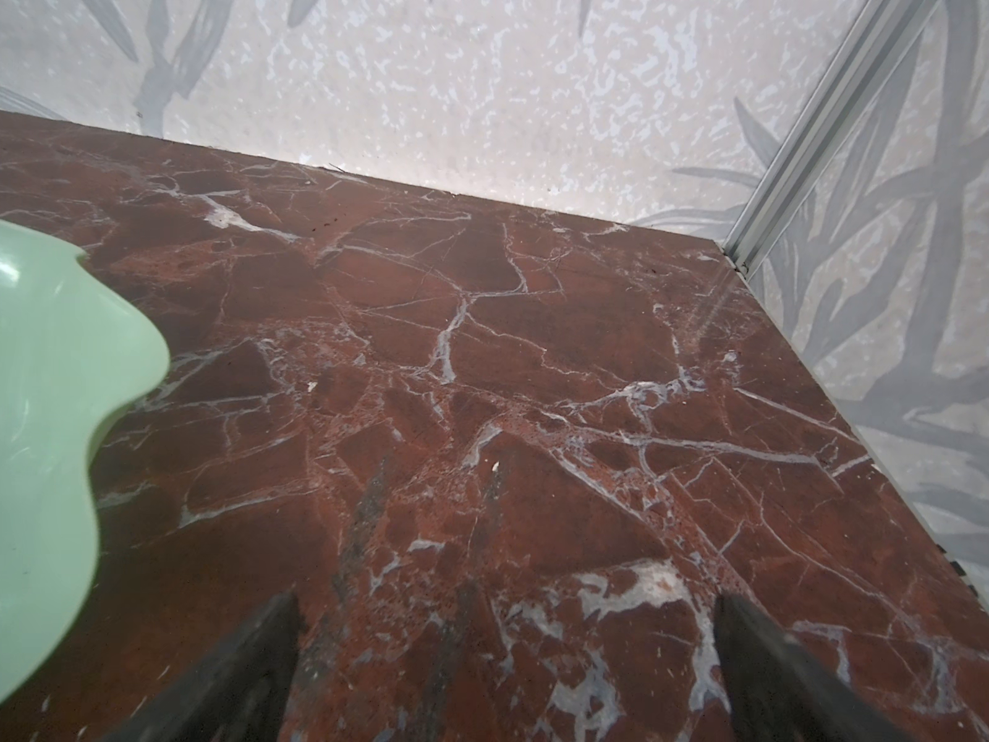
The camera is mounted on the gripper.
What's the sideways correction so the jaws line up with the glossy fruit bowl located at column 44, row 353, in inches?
My estimate is 6.4 inches to the left.
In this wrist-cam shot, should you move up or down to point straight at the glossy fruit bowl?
Looks like up.
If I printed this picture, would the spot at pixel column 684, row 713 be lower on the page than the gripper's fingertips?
Yes.
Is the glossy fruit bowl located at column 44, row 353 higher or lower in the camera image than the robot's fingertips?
The glossy fruit bowl located at column 44, row 353 is higher in the camera image.
